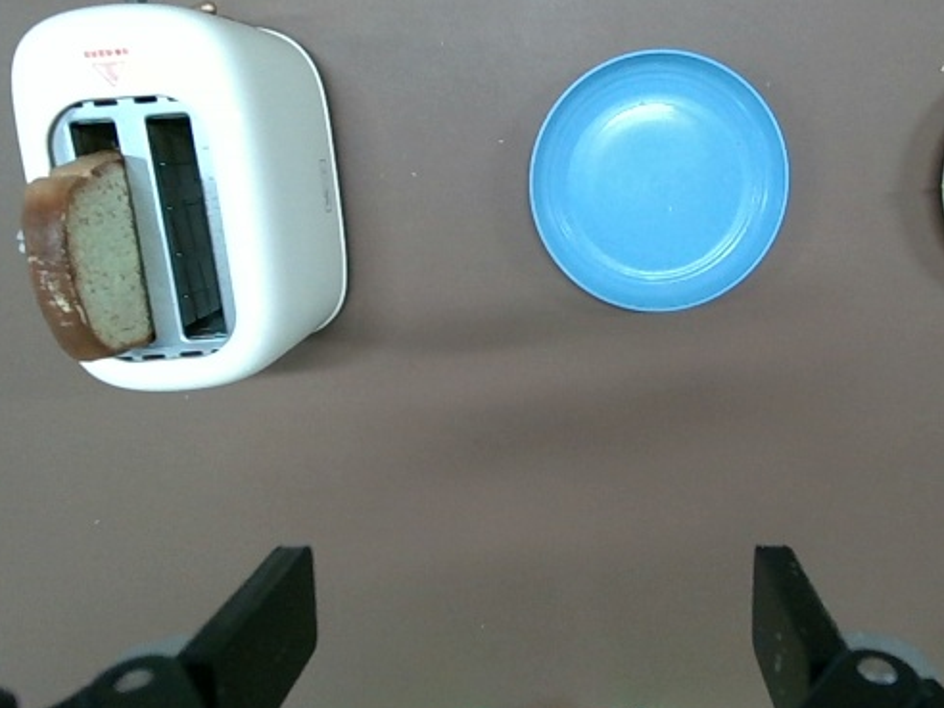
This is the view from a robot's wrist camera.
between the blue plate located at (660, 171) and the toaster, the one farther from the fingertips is the blue plate.
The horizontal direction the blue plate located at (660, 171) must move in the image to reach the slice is left.
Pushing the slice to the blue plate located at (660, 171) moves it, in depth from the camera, farther
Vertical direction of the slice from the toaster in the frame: down
